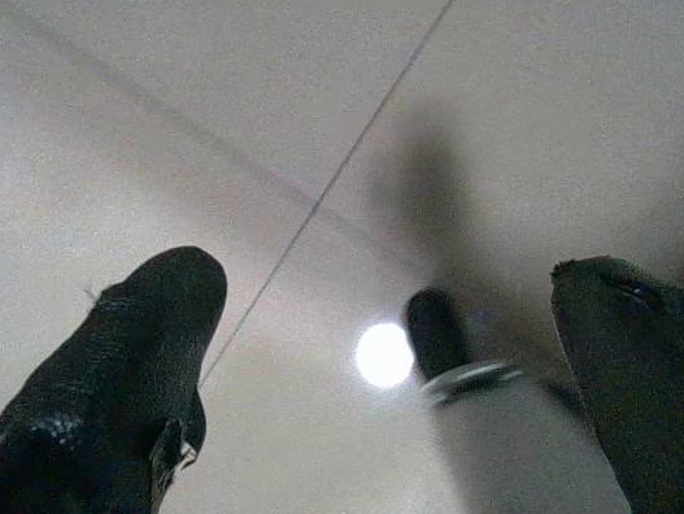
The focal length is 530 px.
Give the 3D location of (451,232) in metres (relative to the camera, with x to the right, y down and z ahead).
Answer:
(0.134, -0.030, 0.650)

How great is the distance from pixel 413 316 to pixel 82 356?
1.943 ft

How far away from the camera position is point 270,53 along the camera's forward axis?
664 mm

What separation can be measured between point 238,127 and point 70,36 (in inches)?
10.83

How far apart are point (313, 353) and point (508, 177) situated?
32.6cm

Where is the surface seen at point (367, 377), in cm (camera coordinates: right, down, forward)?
(3.3, 15.0, 66.9)

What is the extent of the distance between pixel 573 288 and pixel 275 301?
0.609 metres

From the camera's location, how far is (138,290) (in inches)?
3.19

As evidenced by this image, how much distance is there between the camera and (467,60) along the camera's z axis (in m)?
0.635

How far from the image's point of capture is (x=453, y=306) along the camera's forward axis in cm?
65.2

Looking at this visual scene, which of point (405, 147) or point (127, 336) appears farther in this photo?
point (405, 147)

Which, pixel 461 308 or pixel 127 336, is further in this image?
pixel 461 308

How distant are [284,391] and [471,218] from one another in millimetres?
321

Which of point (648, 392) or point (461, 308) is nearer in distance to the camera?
point (648, 392)

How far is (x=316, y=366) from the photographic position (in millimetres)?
679

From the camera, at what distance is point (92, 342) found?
0.222ft

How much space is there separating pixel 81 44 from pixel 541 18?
1.970 feet

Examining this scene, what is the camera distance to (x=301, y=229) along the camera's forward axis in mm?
674

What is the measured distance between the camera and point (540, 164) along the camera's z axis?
0.633 m

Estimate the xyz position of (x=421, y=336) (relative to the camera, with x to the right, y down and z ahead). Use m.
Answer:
(0.092, 0.093, 0.622)

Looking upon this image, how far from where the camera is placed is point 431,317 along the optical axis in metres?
0.629
